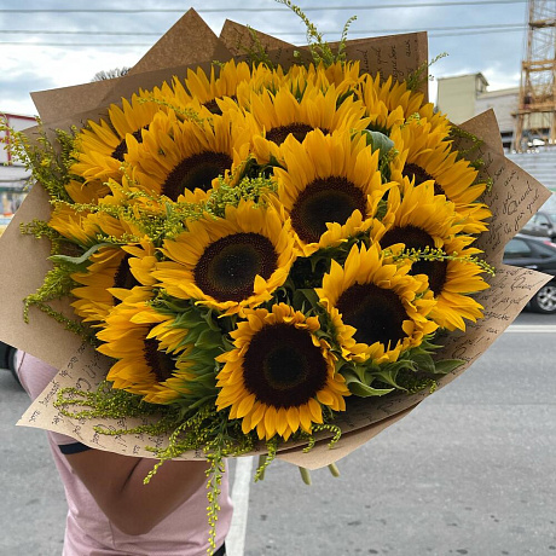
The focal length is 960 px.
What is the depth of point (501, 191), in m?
1.13
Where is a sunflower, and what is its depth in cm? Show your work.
Position in the image: (432, 235)
Opposite edges: (404, 179), (471, 319)
Size in the image = √((471 - 404)² + (319 - 179)²) = 155 px
Actual size ≈ 16.8 cm
Depth = focal length × actual size / size in the image = 960 × 16.8 / 155 = 104.1 cm
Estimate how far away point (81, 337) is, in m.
1.11
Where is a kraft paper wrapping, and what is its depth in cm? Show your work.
Position in the image: (150, 74)
Opposite edges: (5, 282), (546, 195)
Size in the image = √((546 - 5)² + (282 - 195)²) = 548 px
Actual size ≈ 63.3 cm
Depth = focal length × actual size / size in the image = 960 × 63.3 / 548 = 110.9 cm
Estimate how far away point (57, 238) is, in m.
1.10
